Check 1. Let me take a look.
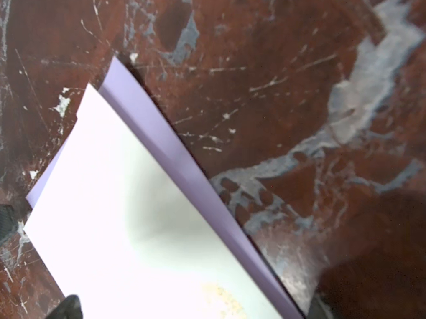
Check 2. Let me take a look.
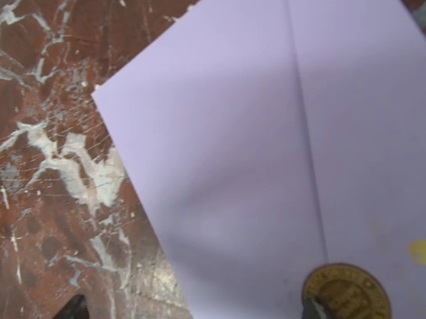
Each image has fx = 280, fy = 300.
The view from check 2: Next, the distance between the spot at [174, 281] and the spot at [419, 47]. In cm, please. 11.4 centimetres
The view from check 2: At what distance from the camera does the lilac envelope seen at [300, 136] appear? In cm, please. 9.6 centimetres
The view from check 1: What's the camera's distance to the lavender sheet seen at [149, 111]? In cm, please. 11.4 centimetres
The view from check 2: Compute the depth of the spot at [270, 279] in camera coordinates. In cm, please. 10.4 centimetres
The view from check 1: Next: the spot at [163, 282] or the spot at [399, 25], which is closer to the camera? The spot at [399, 25]
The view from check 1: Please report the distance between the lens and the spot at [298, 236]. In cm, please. 9.9 centimetres
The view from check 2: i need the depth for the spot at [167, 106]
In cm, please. 11.3 centimetres
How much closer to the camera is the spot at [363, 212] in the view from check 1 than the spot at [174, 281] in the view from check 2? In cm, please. 3.0 centimetres
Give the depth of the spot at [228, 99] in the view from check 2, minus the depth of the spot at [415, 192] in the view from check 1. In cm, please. 2.1 centimetres
